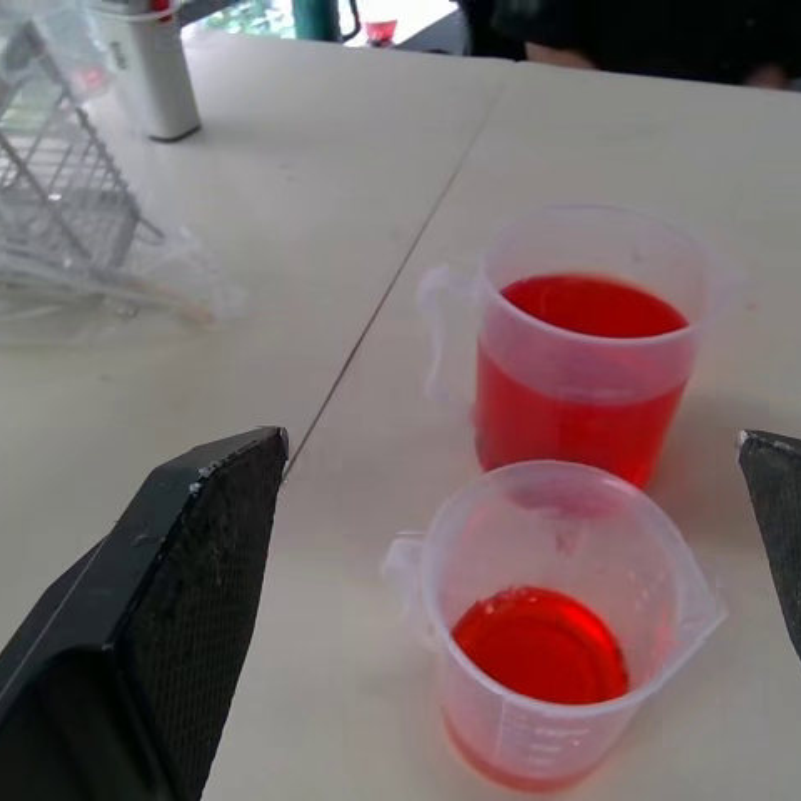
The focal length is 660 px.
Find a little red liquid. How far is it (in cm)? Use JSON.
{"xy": [536, 641], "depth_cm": 23.2}
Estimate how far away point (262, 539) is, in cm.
8.9
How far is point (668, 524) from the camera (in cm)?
19.6
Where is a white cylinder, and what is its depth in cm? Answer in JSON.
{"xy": [151, 69], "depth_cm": 50.8}
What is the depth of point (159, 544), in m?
0.065
